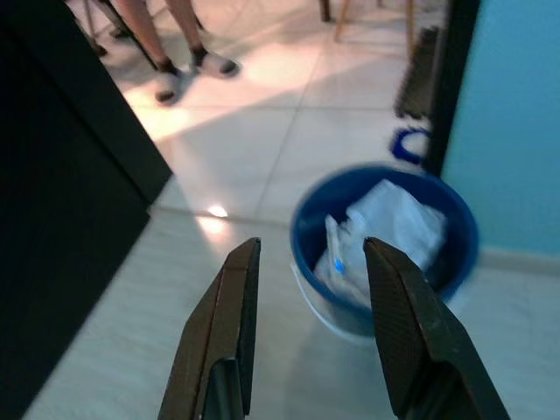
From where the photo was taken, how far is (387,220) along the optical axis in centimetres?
62.6

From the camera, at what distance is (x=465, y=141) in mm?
546

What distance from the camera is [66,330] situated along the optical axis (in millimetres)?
869

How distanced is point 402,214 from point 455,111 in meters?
0.186

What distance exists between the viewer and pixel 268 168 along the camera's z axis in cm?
111.1

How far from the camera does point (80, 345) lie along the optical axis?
2.896ft

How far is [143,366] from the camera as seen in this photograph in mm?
821

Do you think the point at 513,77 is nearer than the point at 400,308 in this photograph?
No

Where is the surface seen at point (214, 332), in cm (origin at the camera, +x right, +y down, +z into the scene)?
(-1.3, 2.5, 7.2)

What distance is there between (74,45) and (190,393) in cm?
98.4

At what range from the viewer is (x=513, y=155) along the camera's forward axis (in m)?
0.534

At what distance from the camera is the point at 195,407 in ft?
0.209

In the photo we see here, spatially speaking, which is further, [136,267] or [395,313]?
[136,267]

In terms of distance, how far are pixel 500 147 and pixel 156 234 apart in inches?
34.44

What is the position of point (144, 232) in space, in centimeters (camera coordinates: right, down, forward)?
(-39.9, 7.4, 105.4)

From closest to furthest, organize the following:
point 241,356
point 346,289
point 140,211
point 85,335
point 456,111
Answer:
point 241,356, point 456,111, point 346,289, point 85,335, point 140,211

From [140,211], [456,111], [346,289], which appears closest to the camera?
[456,111]

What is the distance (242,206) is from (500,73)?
0.725 m

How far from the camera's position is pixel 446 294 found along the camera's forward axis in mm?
496

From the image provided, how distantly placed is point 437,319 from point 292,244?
0.516 meters

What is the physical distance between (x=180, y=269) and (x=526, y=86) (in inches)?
32.38

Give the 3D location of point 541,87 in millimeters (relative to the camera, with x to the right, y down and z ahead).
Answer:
(322, -148, 438)
